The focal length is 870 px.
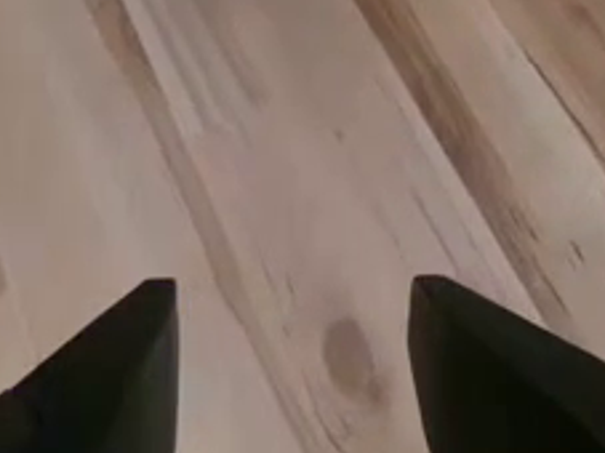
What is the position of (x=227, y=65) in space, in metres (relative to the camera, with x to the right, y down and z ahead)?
(-0.032, -0.068, 0.356)

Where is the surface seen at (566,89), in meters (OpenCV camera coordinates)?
(0.096, -0.051, 0.322)

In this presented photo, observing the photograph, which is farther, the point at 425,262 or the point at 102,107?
the point at 102,107

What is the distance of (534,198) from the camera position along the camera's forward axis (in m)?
0.32

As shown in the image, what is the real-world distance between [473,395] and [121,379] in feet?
0.12

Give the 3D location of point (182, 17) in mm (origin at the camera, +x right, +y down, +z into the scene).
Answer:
(-52, -91, 367)

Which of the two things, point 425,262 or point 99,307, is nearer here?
point 425,262

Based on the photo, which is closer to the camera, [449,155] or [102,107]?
[449,155]

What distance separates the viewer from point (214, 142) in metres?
0.35

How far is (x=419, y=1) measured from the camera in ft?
1.12

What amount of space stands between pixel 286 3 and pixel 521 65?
0.323ft

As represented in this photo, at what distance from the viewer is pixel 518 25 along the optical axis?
1.088ft

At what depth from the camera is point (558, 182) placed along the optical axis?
1.031 feet

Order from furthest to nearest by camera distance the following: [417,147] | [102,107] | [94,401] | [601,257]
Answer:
[102,107] > [417,147] > [601,257] > [94,401]

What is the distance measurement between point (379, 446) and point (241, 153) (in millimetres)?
123

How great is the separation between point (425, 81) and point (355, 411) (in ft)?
0.41

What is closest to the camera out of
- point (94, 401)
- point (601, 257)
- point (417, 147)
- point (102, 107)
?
point (94, 401)

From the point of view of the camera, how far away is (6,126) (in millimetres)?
375

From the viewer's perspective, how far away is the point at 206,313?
0.33 meters

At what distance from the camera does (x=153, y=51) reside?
367mm

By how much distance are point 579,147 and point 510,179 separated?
0.03m

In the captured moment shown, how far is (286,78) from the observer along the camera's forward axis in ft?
1.14
